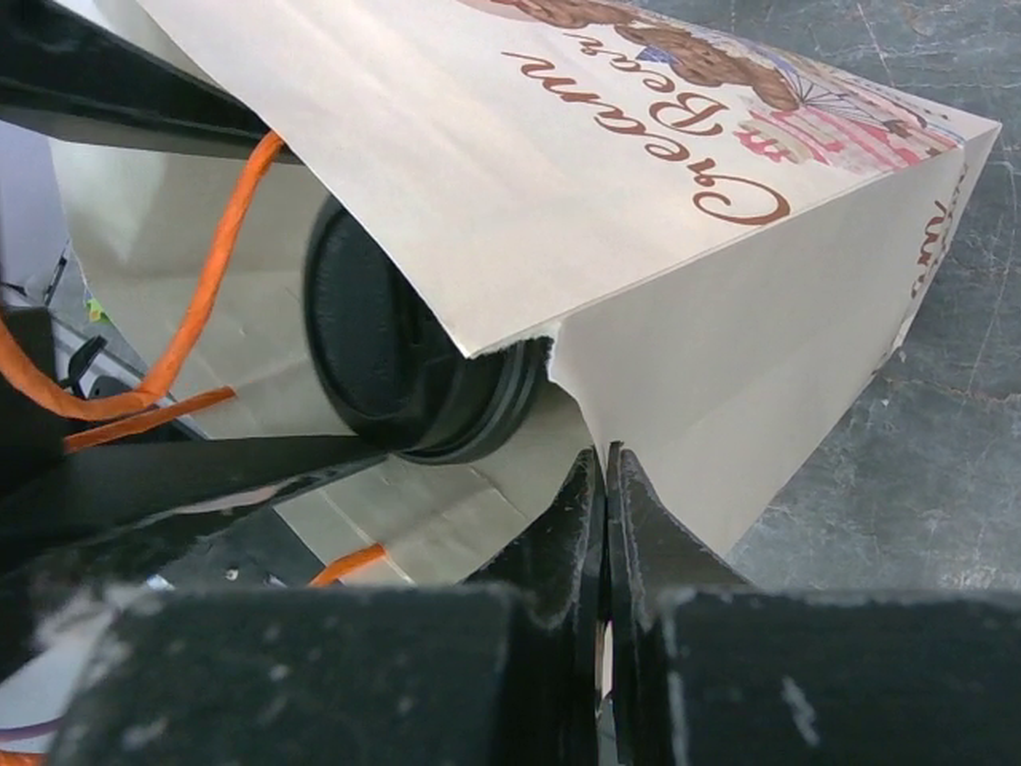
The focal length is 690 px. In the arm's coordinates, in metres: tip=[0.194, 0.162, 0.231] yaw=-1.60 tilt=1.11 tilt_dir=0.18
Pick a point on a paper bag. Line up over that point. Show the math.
Paper bag: pixel (645, 192)
Where the gripper would land: (783, 492)
Error right in the image ≈ 0.012 m (as if seen from straight overhead; perspective puts the point's pixel left of the landing spot)
Error up in the image ≈ 0.056 m
Image right, in the arm's axes = (cos(yaw), sin(yaw)) = (cos(-1.60), sin(-1.60)) = (-0.029, -1.000)
Image up, in the arm's axes = (-sin(yaw), cos(yaw)) = (1.000, -0.029)
Move = error right × image right + error up × image up = 0.012 × (-0.029, -1.000) + 0.056 × (1.000, -0.029) = (0.056, -0.014) m
Goal = tip + move = (0.194, 0.162) + (0.056, -0.014) = (0.250, 0.148) m
Distance to move = √(0.056² + (-0.014)²) = 0.058 m
Lined up already (within 0.02 m)? 0.058 ≥ 0.02, so no
